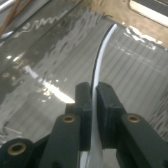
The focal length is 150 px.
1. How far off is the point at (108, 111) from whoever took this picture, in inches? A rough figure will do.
Roughly 3 inches.
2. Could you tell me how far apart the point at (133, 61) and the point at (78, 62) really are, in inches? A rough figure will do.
I'd say 3 inches.
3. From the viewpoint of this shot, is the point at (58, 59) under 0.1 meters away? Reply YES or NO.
NO
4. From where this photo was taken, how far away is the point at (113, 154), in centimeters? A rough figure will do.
18 centimeters from the camera.
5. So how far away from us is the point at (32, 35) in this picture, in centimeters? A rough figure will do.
18 centimeters from the camera.
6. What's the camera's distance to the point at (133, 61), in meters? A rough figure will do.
I'd estimate 0.24 meters.
